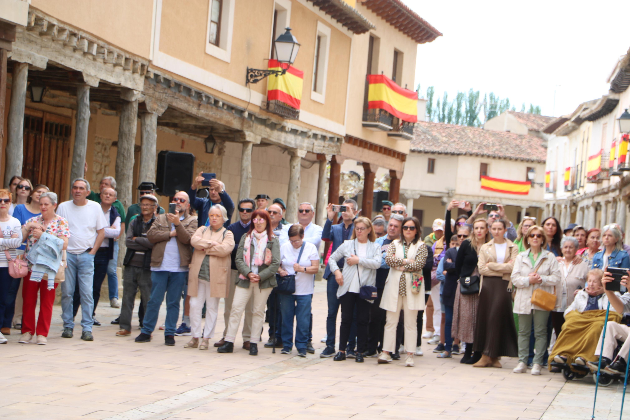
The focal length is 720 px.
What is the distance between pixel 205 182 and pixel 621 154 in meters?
17.0

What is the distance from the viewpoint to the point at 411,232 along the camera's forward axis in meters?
8.36

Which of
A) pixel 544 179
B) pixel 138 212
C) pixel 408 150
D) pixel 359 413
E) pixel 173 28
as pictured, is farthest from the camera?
pixel 544 179

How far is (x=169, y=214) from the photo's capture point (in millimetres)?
8188

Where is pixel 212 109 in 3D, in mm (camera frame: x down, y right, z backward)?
(-1950, -1999, -14086)

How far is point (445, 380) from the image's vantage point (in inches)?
294

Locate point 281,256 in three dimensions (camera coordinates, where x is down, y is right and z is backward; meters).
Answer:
(0.54, -0.39, -8.48)

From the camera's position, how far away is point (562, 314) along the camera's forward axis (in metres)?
8.49

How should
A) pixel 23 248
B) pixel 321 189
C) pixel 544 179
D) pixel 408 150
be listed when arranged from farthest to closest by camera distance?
pixel 544 179 > pixel 408 150 > pixel 321 189 > pixel 23 248

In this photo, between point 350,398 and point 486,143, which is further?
point 486,143

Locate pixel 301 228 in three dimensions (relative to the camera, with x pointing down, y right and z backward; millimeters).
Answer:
(216, -159, -8492)

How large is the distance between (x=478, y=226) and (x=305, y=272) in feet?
6.98

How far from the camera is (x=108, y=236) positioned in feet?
29.1

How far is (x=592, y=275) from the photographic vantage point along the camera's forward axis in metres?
7.88

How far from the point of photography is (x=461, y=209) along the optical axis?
31.0 ft

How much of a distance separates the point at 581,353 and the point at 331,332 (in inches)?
109

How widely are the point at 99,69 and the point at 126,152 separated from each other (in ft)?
4.97

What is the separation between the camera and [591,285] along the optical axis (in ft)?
25.9

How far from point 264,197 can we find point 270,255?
1.67 metres

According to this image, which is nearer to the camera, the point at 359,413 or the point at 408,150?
the point at 359,413

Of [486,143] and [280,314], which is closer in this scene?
[280,314]

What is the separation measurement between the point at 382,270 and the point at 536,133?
44456 mm

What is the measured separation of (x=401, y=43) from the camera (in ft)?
74.5
